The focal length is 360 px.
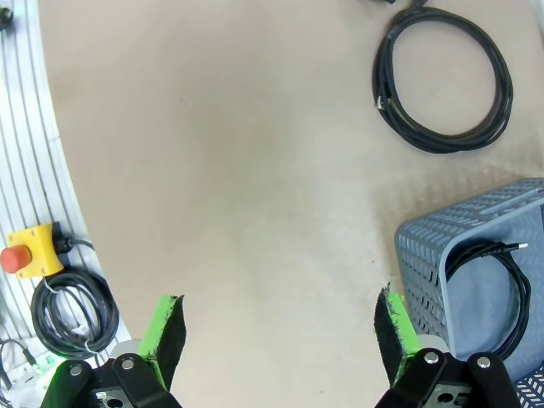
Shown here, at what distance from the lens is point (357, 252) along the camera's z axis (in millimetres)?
359

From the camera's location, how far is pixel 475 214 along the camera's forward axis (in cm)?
27.6

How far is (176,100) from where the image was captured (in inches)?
13.41

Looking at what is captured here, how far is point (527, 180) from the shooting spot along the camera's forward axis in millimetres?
337

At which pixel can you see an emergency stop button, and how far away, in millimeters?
(24, 250), 431 millimeters

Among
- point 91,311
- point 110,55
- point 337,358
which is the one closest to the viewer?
point 110,55

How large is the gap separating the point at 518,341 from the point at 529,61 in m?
0.353

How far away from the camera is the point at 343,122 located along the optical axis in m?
0.345

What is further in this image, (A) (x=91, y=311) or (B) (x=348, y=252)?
(A) (x=91, y=311)

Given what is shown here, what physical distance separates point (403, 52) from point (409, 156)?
0.111 m

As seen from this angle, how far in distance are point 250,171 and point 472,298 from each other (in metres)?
0.292

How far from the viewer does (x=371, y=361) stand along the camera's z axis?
373 mm

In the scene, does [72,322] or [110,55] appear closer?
[110,55]

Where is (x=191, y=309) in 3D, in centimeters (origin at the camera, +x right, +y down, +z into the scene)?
(-8.6, 11.2, 36.3)

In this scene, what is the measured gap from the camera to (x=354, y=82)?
341mm

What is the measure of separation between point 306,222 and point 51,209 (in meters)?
0.406

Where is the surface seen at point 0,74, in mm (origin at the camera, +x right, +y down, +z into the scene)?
(-469, -221, 465)

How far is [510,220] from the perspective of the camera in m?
0.356
